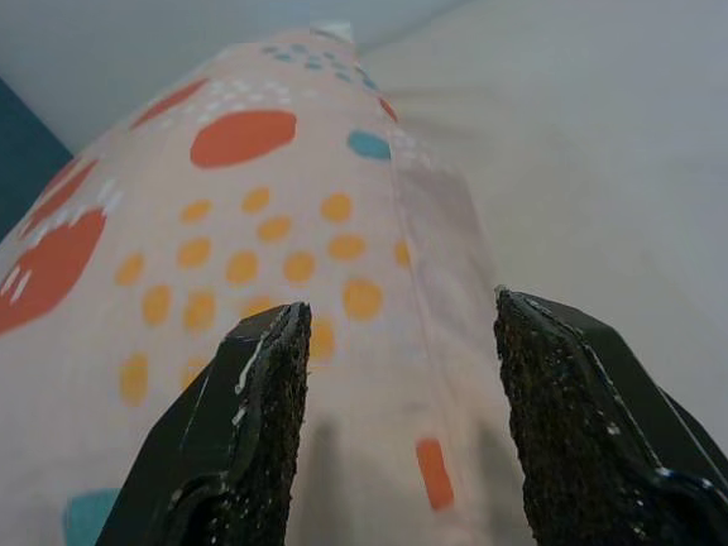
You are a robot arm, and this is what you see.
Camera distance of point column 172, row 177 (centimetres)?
It's roughly 24.5 cm from the lens.
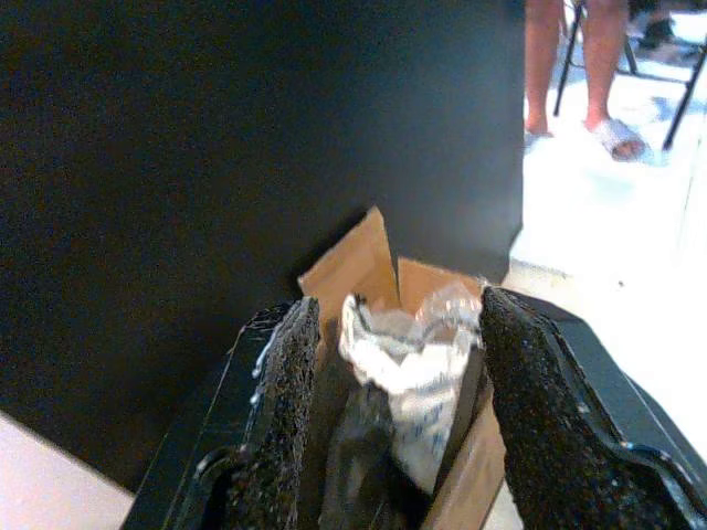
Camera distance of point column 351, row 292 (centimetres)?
It's roughly 52.7 cm from the lens.
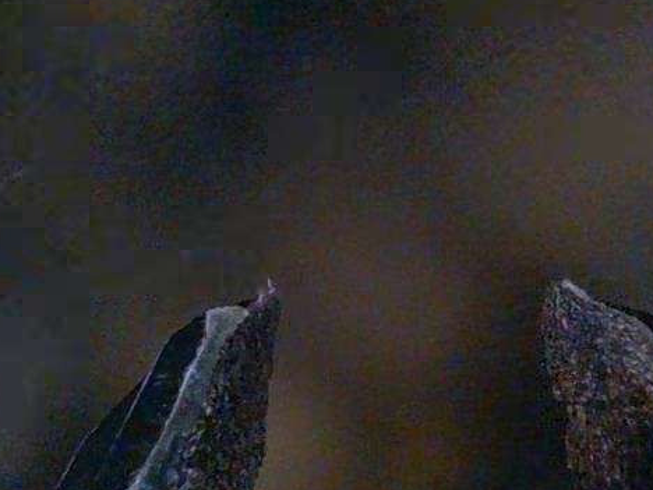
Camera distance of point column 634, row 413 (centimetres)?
It's roughly 7.1 cm from the lens.
